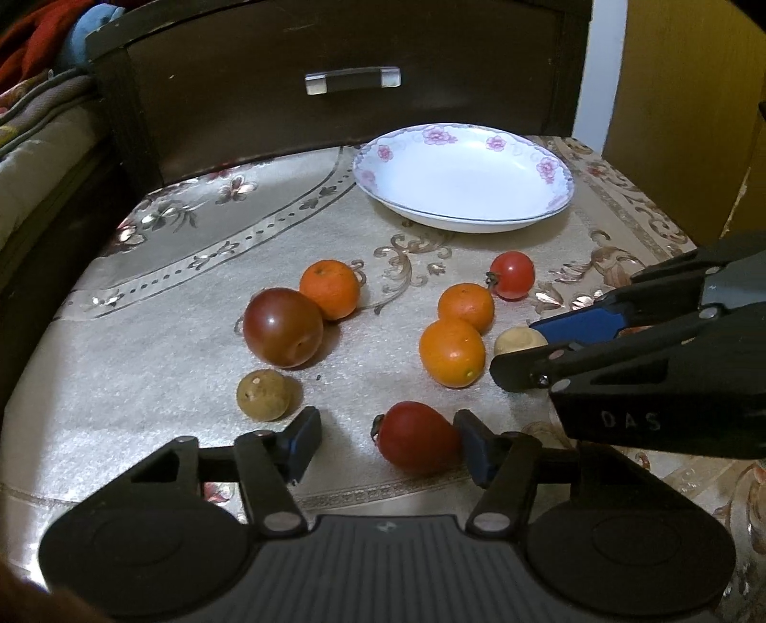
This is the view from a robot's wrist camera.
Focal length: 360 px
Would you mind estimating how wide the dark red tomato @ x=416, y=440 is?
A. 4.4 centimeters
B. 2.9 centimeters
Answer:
B
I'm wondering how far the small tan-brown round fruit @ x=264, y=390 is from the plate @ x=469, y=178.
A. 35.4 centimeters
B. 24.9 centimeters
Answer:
B
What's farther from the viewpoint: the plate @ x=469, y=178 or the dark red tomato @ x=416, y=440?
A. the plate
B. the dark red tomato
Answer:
A
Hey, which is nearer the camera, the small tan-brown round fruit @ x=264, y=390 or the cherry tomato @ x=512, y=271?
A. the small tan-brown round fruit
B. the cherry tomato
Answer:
A
